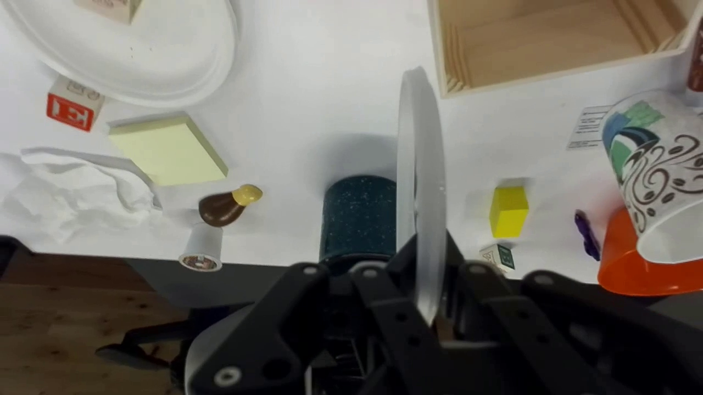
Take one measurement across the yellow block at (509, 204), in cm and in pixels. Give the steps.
Actual size ≈ 5.9 cm
Edges: (509, 187), (509, 237)
Apparent size = 237 - 187 = 50 px
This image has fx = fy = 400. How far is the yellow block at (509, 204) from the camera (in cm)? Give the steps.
Distance = focal length · actual size / apparent size = 400 · 5.9 / 50 = 47.2 cm
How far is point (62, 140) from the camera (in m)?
0.376
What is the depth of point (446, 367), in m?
0.077
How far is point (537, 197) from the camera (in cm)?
46.9
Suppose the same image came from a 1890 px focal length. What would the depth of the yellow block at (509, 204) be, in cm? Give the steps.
Distance = focal length · actual size / apparent size = 1890 · 5.9 / 50 = 223.0 cm
